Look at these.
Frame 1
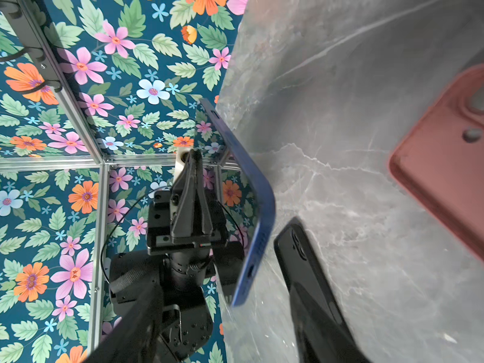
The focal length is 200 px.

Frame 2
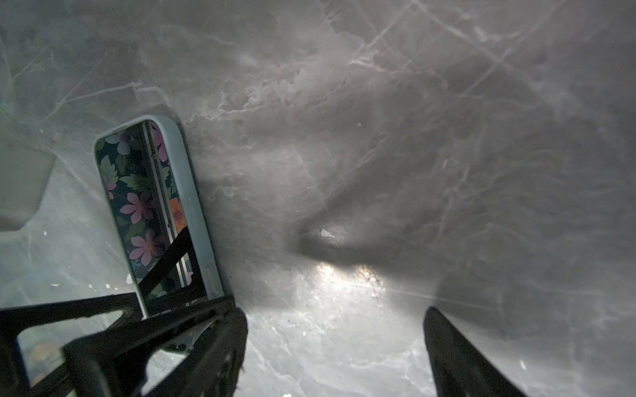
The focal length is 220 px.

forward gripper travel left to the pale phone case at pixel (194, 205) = 0.059 metres
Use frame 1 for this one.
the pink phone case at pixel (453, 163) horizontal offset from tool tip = right: 0.142 metres
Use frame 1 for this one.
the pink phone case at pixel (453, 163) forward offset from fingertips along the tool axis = 0.051 metres
